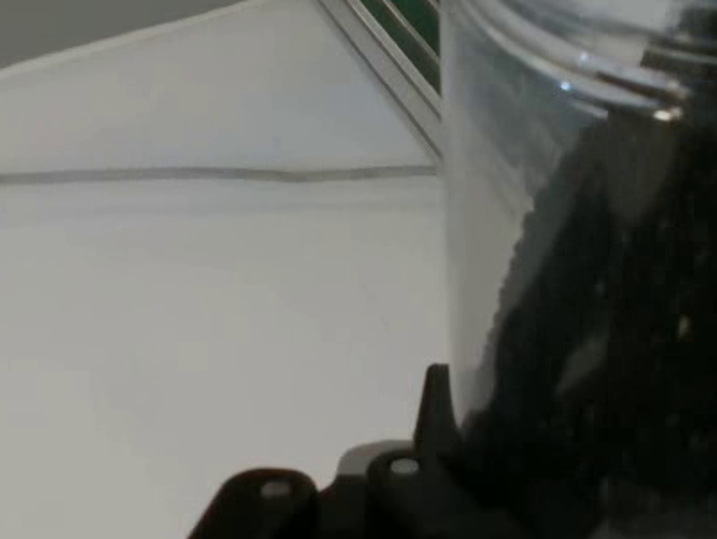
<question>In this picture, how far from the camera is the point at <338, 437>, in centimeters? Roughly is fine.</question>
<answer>Around 61 centimeters</answer>
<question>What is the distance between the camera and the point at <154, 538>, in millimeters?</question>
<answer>Around 580 millimeters</answer>
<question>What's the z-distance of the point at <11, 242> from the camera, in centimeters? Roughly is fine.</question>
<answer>Around 74 centimeters</answer>
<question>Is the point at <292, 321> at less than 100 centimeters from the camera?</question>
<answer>Yes</answer>
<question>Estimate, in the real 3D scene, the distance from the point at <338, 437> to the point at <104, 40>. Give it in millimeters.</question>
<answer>Around 438 millimeters</answer>
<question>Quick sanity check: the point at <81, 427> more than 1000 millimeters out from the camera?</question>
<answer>No</answer>
